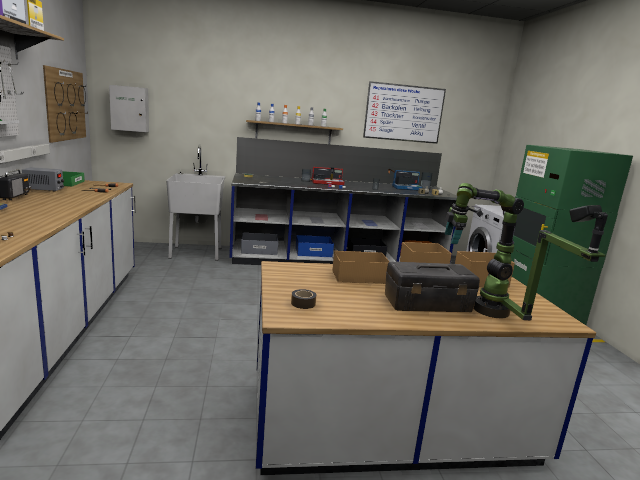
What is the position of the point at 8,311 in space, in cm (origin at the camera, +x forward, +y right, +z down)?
(205.5, -145.7, 33.4)

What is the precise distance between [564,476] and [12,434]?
2765 millimetres

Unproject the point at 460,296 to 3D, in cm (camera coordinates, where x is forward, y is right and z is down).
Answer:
(206.6, 66.0, 26.6)

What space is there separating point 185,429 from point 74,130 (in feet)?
11.293

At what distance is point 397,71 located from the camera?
5104 mm

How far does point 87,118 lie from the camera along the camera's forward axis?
477.4 centimetres

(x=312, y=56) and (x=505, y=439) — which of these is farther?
(x=312, y=56)

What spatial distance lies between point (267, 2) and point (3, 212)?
134.40 inches

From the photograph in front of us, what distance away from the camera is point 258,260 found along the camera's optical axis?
190.07 inches

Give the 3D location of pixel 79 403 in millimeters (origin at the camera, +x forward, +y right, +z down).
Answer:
(2431, -1330, 904)

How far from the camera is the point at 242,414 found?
8.071 ft

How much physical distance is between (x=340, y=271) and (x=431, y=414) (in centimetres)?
81.2

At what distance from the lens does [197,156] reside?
483.2 centimetres

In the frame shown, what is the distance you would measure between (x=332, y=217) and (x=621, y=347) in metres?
3.043

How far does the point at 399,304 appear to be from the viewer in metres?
2.038

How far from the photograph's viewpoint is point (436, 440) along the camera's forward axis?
2076mm

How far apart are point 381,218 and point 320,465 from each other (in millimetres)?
3674

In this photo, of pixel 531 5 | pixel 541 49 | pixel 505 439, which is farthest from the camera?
pixel 541 49

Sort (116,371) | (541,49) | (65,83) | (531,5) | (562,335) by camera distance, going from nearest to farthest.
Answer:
(562,335) → (116,371) → (65,83) → (531,5) → (541,49)

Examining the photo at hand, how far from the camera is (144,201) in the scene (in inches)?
202.41

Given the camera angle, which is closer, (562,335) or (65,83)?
(562,335)

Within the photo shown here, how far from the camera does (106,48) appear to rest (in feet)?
15.242
